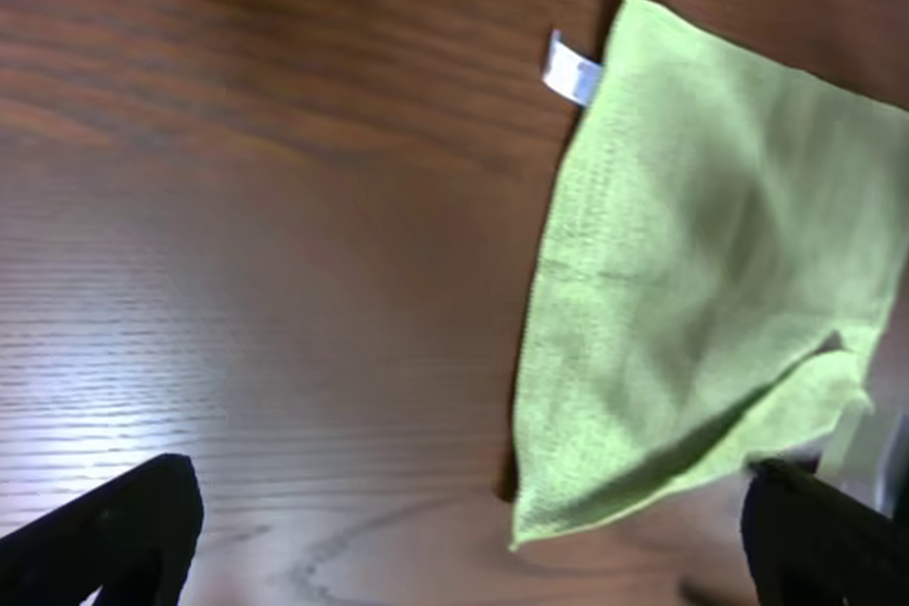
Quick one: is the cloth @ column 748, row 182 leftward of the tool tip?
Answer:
No.
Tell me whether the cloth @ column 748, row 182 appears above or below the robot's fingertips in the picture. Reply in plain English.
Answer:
In the picture, the cloth @ column 748, row 182 is above the robot's fingertips.
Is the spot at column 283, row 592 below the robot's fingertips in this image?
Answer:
Yes.
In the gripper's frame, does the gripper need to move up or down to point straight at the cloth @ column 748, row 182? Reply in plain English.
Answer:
For pointing at the cloth @ column 748, row 182, the required vertical shift in the gripper's frame is down.
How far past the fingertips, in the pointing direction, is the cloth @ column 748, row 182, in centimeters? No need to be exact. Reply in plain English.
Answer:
Depth-wise, along the approach, the cloth @ column 748, row 182 lies in front of the fingers by 29 cm.
